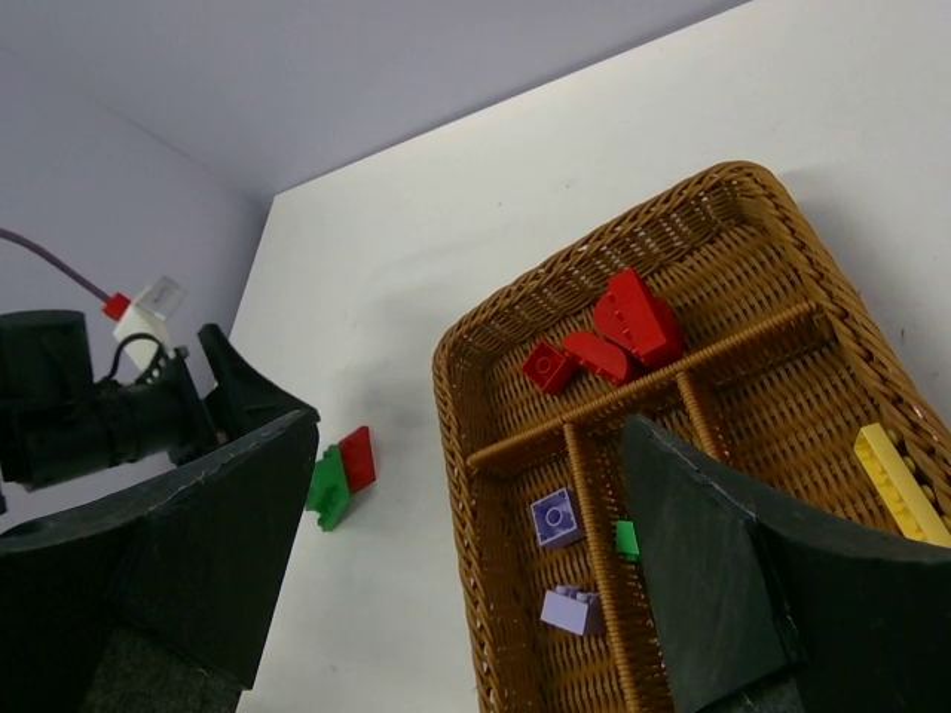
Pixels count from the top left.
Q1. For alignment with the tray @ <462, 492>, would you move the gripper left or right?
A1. Left

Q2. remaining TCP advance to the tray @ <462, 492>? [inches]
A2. About 4.5 in

